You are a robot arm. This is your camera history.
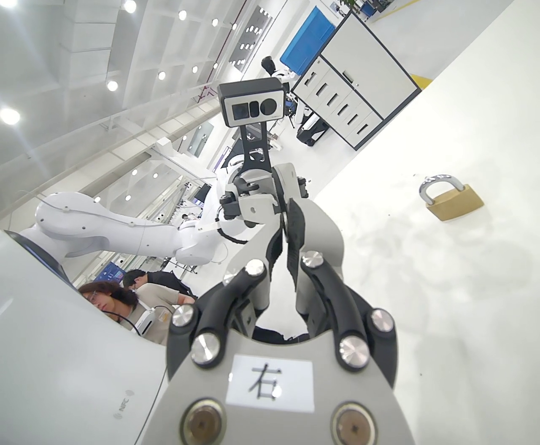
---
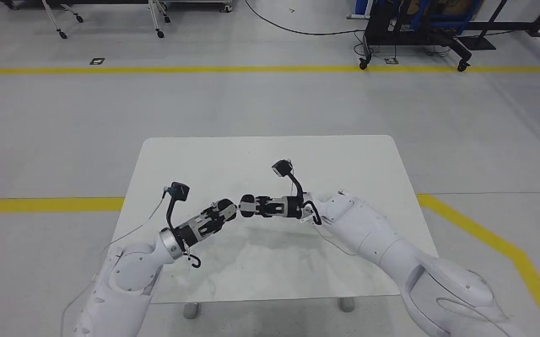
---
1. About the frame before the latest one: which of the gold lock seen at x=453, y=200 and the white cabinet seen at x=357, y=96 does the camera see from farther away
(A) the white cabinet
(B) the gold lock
A
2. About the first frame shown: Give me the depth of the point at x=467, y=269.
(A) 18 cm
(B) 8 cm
A
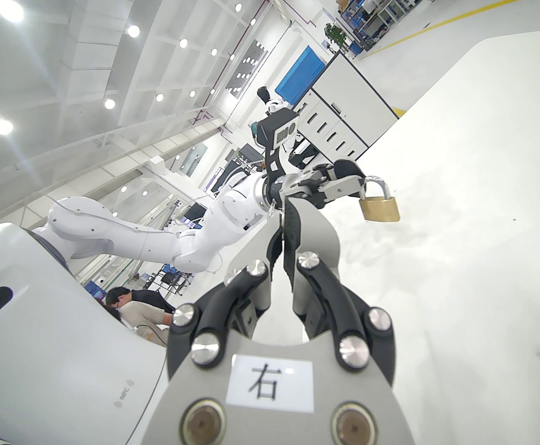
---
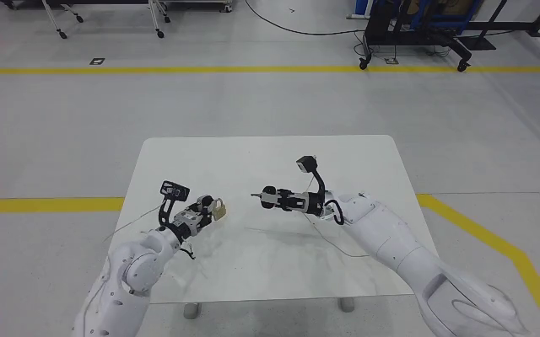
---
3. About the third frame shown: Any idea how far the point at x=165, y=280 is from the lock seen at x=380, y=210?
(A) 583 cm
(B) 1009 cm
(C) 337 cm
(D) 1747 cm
A
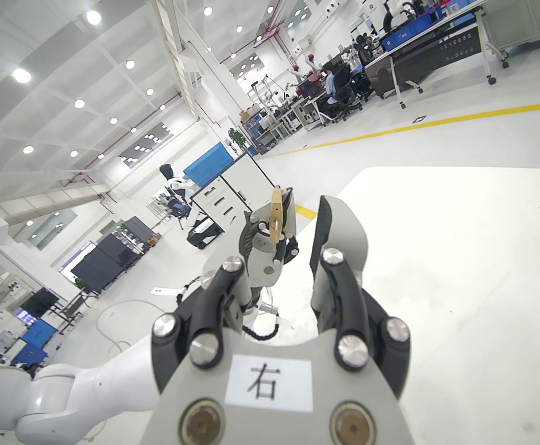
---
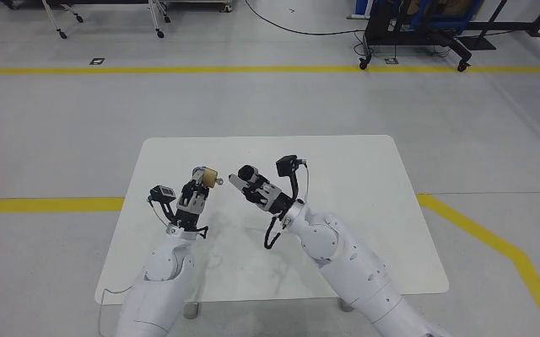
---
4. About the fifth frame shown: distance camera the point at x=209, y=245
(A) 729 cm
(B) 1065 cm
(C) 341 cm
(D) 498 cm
C
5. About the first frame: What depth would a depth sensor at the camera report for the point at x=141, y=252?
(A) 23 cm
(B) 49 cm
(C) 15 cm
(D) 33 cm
B
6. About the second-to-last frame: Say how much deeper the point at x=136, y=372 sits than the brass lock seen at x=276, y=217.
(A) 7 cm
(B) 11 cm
A
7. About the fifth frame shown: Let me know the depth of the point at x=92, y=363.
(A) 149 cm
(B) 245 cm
B
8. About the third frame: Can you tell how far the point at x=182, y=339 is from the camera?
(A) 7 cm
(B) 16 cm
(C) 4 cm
A
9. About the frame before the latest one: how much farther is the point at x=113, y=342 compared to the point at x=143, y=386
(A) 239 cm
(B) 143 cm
A
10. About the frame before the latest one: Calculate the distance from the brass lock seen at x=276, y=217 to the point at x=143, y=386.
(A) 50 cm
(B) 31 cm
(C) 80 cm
B
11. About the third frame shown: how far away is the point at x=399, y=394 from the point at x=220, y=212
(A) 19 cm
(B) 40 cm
B
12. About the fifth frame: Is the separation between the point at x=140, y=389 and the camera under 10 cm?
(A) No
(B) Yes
A
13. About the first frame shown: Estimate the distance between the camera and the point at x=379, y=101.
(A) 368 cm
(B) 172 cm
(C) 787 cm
B
